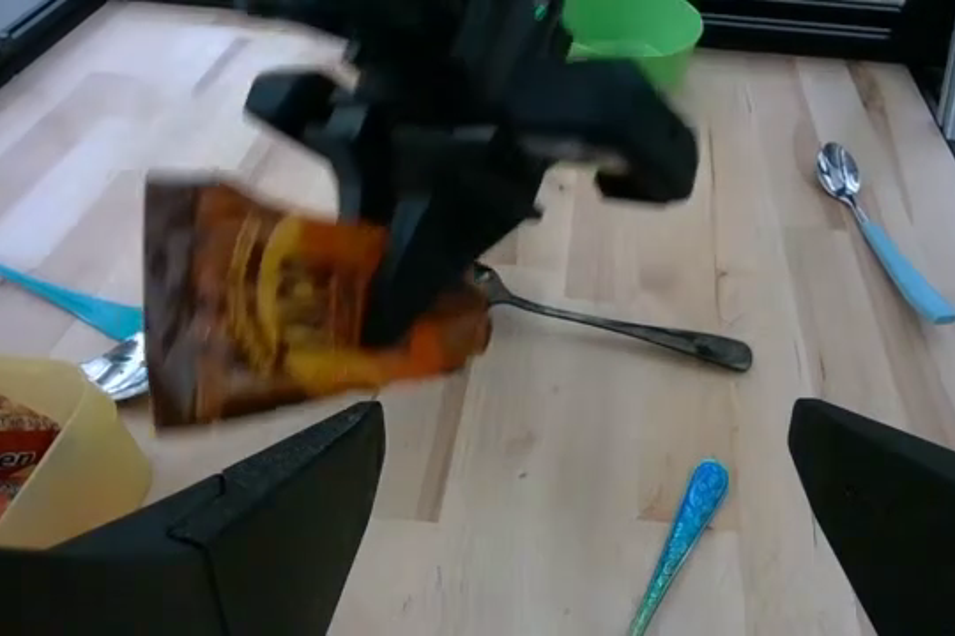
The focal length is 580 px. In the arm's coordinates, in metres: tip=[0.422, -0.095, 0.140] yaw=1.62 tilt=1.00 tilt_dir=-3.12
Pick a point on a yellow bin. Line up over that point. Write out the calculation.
Yellow bin: at (84, 488)
Spot straight below the gripper: (547, 601)
Offset right in the picture ≈ -0.173 m
Offset up in the picture ≈ 0.028 m
Picture right, in the arm's axes = (cos(yaw), sin(yaw)) = (cos(1.62), sin(1.62)) = (-0.049, 0.999)
Picture up, in the arm's axes = (-sin(yaw), cos(yaw)) = (-0.999, -0.049)
Move = offset right × picture right + offset up × picture up = -0.173 × (-0.049, 0.999) + 0.028 × (-0.999, -0.049) = (-0.019, -0.174) m
New position = tip + move = (0.422, -0.095) + (-0.019, -0.174) = (0.403, -0.269) m
Distance to move = √((-0.019)² + (-0.174)²) = 0.175 m
Lined up before moving (within 0.02 m)? 0.175 ≥ 0.02, so no
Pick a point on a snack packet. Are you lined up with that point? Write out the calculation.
Snack packet: at (260, 271)
Spot straight below the gripper: (547, 601)
Offset right in the picture ≈ -0.092 m
Offset up in the picture ≈ 0.066 m
Picture right, in the arm's axes = (cos(yaw), sin(yaw)) = (cos(1.62), sin(1.62)) = (-0.049, 0.999)
Picture up, in the arm's axes = (-sin(yaw), cos(yaw)) = (-0.999, -0.049)
Move = offset right × picture right + offset up × picture up = -0.092 × (-0.049, 0.999) + 0.066 × (-0.999, -0.049) = (-0.061, -0.095) m
New position = tip + move = (0.422, -0.095) + (-0.061, -0.095) = (0.361, -0.190) m
Distance to move = √((-0.061)² + (-0.095)²) = 0.113 m
Lined up (within 0.02 m)? 0.113 ≥ 0.02, so no
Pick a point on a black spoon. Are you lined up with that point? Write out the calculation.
Black spoon: at (717, 350)
Spot straight below the gripper: (547, 601)
Offset right in the picture ≈ 0.091 m
Offset up in the picture ≈ 0.122 m
Picture right, in the arm's axes = (cos(yaw), sin(yaw)) = (cos(1.62), sin(1.62)) = (-0.049, 0.999)
Picture up, in the arm's axes = (-sin(yaw), cos(yaw)) = (-0.999, -0.049)
Move = offset right × picture right + offset up × picture up = 0.091 × (-0.049, 0.999) + 0.122 × (-0.999, -0.049) = (-0.126, 0.085) m
New position = tip + move = (0.422, -0.095) + (-0.126, 0.085) = (0.296, -0.010) m
Distance to move = √((-0.126)² + 0.085²) = 0.152 m
Lined up (within 0.02 m)? 0.152 ≥ 0.02, so no
